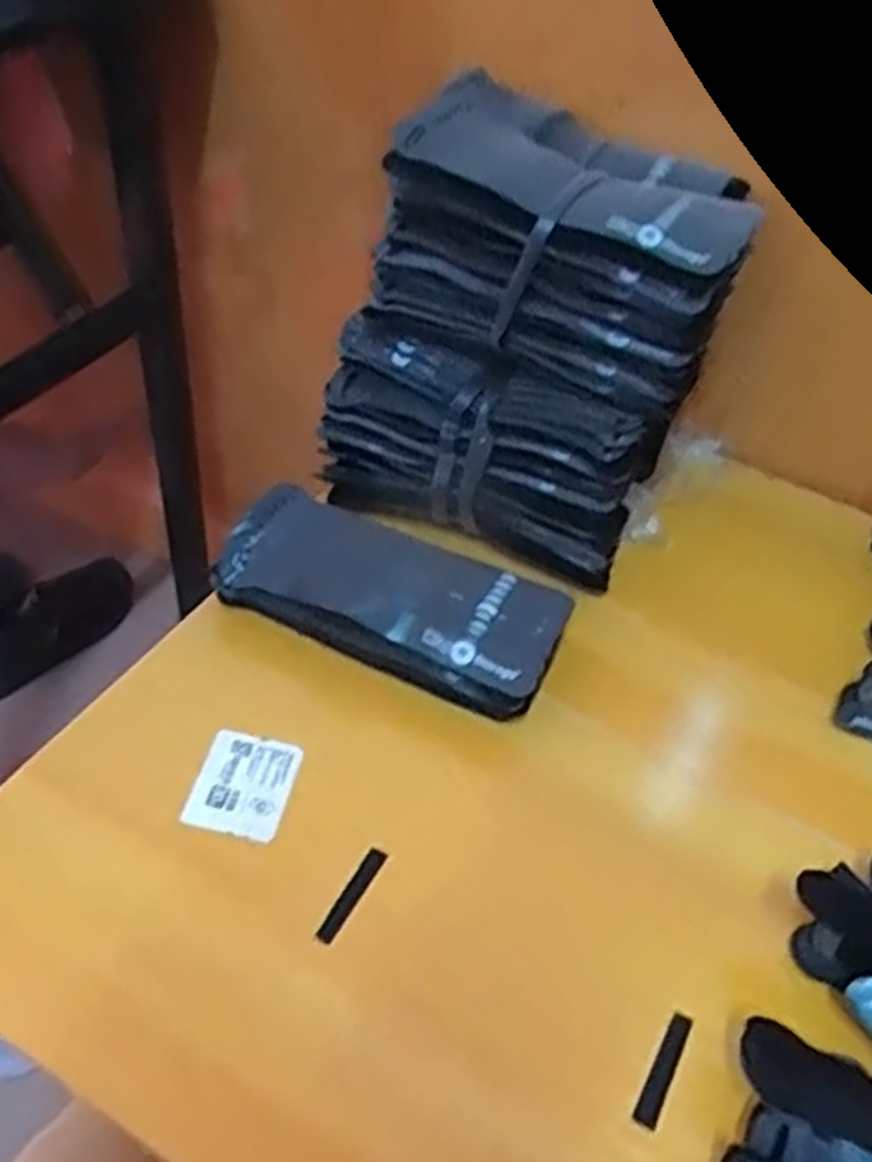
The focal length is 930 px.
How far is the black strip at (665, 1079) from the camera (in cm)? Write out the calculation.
Opposite edges: (684, 1014), (642, 1127)
Actual size ≈ 5.4 cm
Size in pixels = √((684 − 642)² + (1127 − 1014)²) = 121 px
Depth = focal length × actual size ÷ size in pixels = 930 × 5.4 ÷ 121 = 41.5 cm
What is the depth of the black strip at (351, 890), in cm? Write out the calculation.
Opposite edges: (381, 850), (320, 942)
Actual size ≈ 5.5 cm
Size in pixels = √((381 − 320)² + (942 − 850)²) = 110 px
Depth = focal length × actual size ÷ size in pixels = 930 × 5.5 ÷ 110 = 46.5 cm
